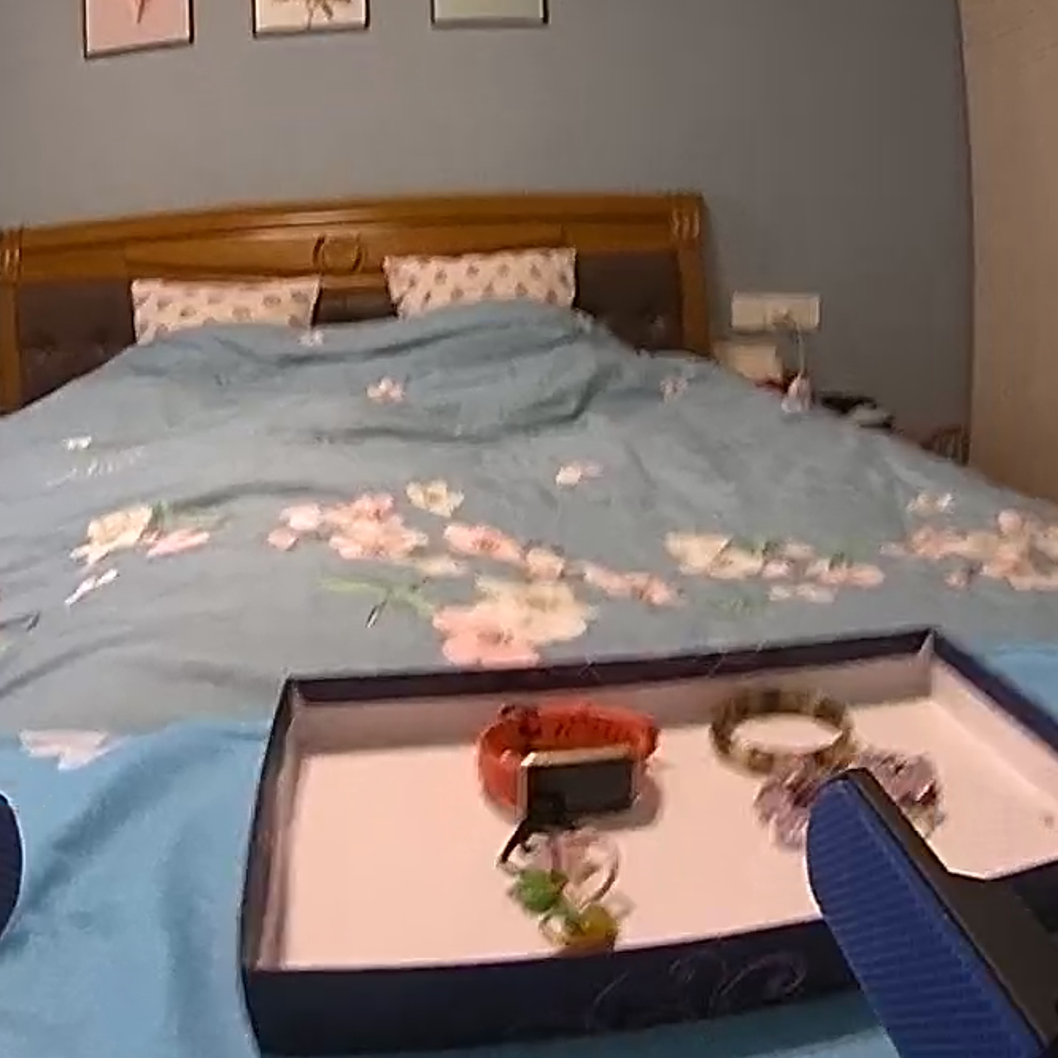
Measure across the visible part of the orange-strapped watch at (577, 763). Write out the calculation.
Real span ≈ 6.2 cm
Endpoints: (478, 769), (647, 760)
Apparent span = √((647 − 478)² + (769 − 760)²) = 169 px
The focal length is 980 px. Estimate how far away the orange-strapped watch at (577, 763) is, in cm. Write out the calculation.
Distance from the camera = focal length × real span / apparent span = 980 × 6.2 / 169 = 36.0 cm
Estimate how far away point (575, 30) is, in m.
2.272
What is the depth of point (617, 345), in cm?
211.0
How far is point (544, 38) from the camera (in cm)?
227.7
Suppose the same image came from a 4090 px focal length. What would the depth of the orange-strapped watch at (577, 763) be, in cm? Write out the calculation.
Distance from the camera = focal length × real span / apparent span = 4090 × 6.2 / 169 = 150.0 cm
